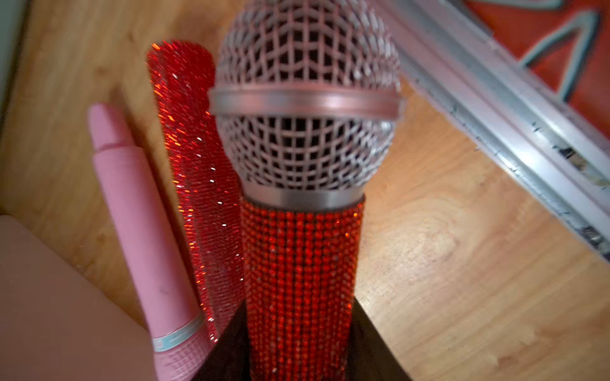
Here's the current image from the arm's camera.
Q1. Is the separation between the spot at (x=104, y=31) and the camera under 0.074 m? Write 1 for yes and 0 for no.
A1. 0

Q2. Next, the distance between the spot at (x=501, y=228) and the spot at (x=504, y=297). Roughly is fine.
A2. about 0.04 m

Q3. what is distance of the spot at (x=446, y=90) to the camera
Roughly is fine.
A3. about 0.13 m

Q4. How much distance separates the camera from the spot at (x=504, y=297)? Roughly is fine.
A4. about 0.14 m

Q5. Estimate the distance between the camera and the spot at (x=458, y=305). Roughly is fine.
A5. about 0.15 m

